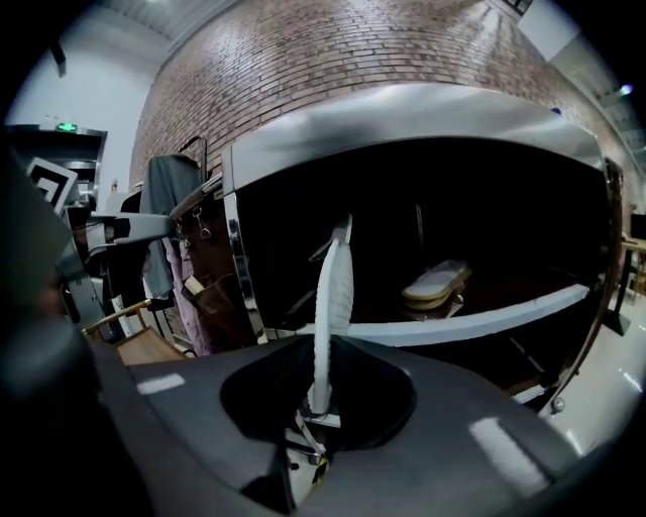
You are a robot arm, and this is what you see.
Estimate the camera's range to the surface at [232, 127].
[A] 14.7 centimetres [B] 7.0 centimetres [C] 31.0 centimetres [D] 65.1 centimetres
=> [D] 65.1 centimetres
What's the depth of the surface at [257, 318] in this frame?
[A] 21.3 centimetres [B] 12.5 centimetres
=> [A] 21.3 centimetres
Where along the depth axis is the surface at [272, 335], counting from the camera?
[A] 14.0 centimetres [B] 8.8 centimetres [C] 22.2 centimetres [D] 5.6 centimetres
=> [C] 22.2 centimetres
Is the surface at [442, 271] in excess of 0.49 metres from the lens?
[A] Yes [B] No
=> [B] No
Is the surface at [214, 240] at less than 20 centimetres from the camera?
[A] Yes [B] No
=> [B] No
